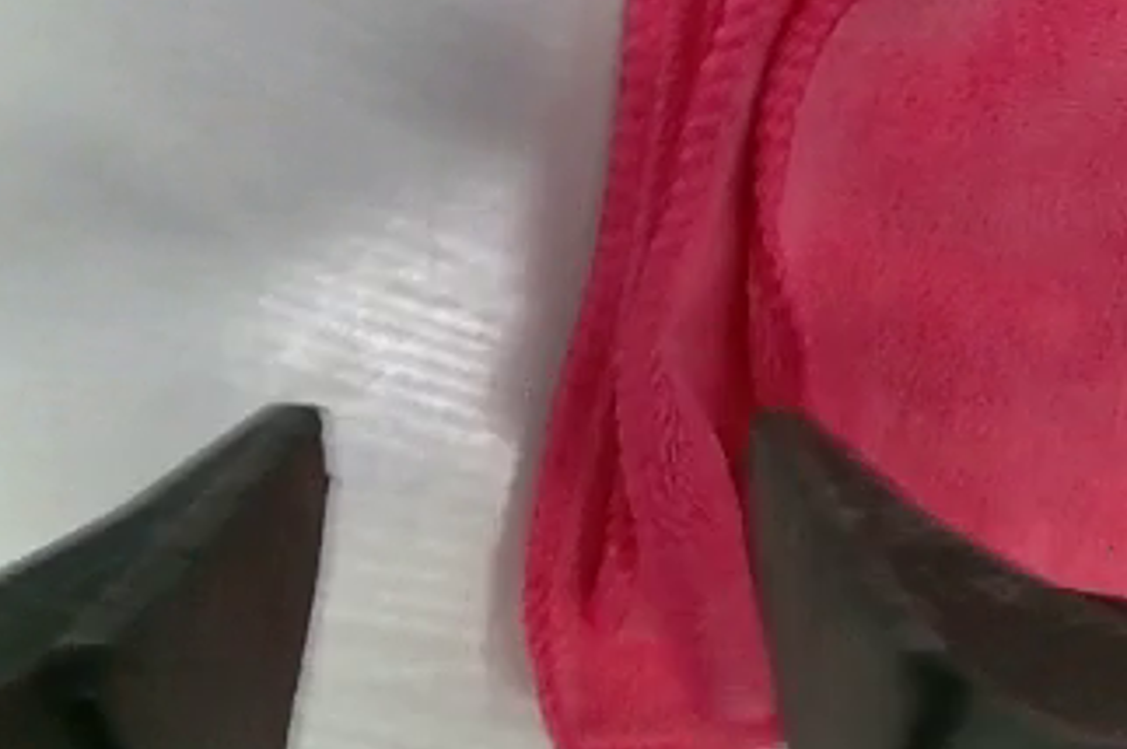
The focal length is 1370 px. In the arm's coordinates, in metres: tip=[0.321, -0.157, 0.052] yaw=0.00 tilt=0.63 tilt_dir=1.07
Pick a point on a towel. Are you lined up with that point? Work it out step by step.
Towel: pixel (1076, 75)
Where the gripper would land if lowered straight down: (449, 311)
Gap right in the image: about 0.082 m
Gap up in the image: about 0.030 m
Image right, in the arm's axes = (cos(yaw), sin(yaw)) = (cos(0.00), sin(0.00)) = (1.000, 0.000)
Image up, in the arm's axes = (-sin(yaw), cos(yaw)) = (0.000, 1.000)
Move = gap right * image right + gap up * image up = 0.082 * (1.000, 0.000) + 0.030 * (0.000, 1.000) = (0.082, 0.030) m
Goal = tip + move = (0.321, -0.157) + (0.082, 0.030) = (0.403, -0.127) m
Length of the move = sqrt(0.082^2 + 0.030^2) = 0.087 m
Lined up (within 0.02 m)? 0.087 >= 0.02, so no
